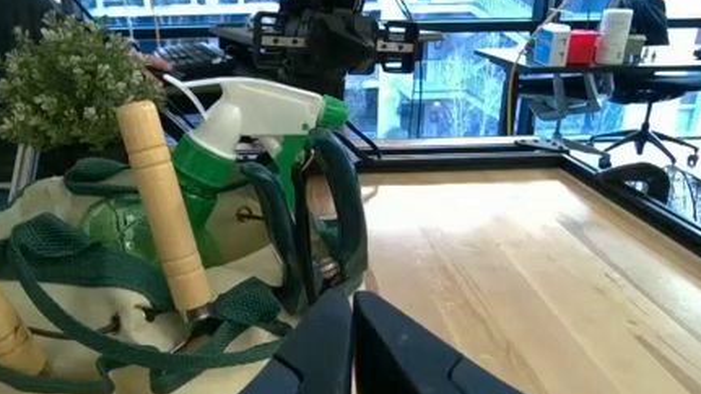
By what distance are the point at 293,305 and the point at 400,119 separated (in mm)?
3419

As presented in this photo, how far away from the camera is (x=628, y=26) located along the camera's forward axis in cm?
229.1

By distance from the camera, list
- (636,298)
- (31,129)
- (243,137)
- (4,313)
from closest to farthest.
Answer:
(4,313), (243,137), (636,298), (31,129)

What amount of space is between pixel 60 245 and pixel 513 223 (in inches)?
18.79

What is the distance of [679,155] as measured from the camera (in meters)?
3.669

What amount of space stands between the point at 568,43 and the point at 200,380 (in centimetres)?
239.2

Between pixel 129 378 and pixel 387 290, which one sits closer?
pixel 129 378

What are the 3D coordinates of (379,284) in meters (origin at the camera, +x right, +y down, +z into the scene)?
(0.025, 0.076, 0.463)

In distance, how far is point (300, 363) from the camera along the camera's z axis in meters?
0.071

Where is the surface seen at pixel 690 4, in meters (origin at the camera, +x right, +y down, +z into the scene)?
(2.303, -1.310, 3.825)

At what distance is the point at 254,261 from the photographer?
0.845 ft

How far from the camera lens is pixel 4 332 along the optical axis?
0.199 meters

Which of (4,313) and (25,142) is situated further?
(25,142)

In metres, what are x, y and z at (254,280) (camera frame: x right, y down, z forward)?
(-0.046, 0.040, 0.248)

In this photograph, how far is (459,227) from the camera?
585 millimetres

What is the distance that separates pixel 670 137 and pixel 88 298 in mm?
4201

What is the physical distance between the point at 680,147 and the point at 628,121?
378 mm

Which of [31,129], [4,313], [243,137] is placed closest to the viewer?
[4,313]

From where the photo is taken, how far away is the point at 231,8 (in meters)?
3.284

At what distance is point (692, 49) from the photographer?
104.58 inches

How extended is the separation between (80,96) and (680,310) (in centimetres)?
58.8

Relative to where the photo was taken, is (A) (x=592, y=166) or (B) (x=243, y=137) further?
(A) (x=592, y=166)

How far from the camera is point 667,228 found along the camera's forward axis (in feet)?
1.897
